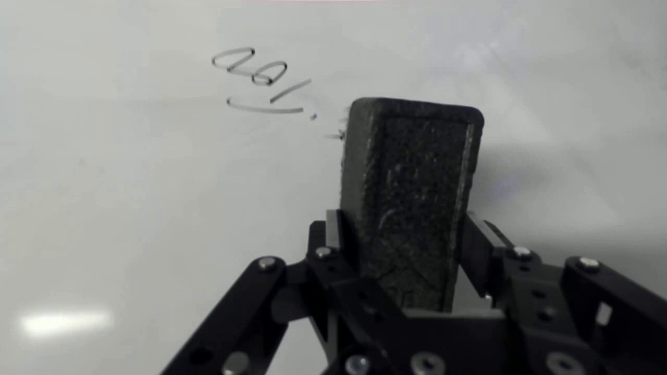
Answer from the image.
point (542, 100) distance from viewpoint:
29.7 centimetres
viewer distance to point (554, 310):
9.3 centimetres
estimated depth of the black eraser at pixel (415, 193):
14.5 centimetres
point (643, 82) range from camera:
34.4 centimetres
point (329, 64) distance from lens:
24.5 centimetres
